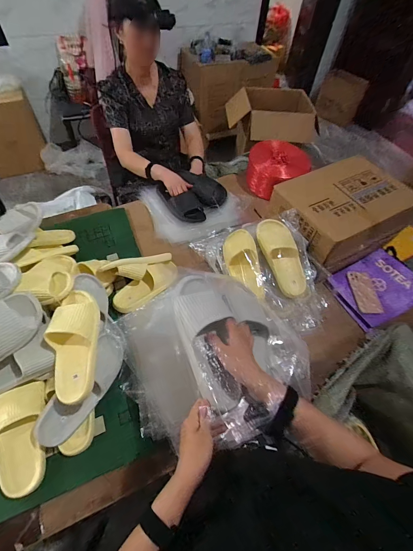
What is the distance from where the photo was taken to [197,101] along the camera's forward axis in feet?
6.289

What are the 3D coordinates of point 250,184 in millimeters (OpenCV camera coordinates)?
(191, -391, 1162)

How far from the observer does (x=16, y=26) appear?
1.611 metres

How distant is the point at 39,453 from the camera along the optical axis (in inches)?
24.05

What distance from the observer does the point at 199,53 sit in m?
1.754

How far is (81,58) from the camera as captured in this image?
5.785ft

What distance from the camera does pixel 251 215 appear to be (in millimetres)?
1049

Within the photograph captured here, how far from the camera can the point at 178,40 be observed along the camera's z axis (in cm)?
187.6

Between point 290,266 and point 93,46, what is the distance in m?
1.862

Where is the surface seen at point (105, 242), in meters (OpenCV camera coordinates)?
(-0.371, -0.121, 0.991)

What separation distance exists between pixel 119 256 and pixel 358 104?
7.403 ft

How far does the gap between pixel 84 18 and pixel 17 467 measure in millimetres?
2250

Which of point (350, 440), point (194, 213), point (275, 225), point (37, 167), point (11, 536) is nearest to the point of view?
point (350, 440)

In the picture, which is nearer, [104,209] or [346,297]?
[346,297]

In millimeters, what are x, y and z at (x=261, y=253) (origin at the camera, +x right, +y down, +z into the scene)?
(164, -65, 805)

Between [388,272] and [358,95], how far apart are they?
6.225 ft

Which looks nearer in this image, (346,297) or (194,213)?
(346,297)

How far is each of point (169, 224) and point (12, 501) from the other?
84.0cm

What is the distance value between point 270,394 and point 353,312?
582 millimetres

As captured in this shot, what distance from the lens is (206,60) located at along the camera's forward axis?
68.84 inches

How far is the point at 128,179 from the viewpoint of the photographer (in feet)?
4.158

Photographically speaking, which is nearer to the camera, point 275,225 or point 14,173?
point 275,225

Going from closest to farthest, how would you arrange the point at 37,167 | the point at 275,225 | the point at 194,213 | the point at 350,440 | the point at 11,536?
the point at 350,440 < the point at 11,536 < the point at 275,225 < the point at 194,213 < the point at 37,167
